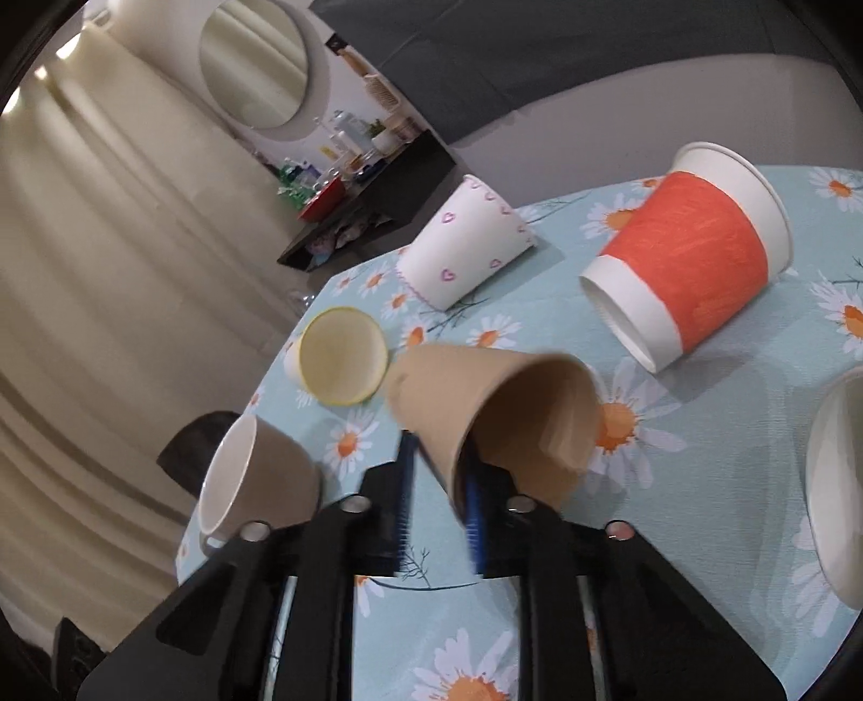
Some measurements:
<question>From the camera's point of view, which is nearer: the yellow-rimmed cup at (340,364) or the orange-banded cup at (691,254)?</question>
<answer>It's the orange-banded cup.</answer>
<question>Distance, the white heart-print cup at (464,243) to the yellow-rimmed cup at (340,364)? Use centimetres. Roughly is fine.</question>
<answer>Roughly 13 cm in a straight line.</answer>
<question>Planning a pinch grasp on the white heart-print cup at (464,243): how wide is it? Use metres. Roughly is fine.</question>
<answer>The white heart-print cup at (464,243): about 0.06 m.</answer>
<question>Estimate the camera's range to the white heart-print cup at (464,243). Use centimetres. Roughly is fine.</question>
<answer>21 cm from the camera.</answer>
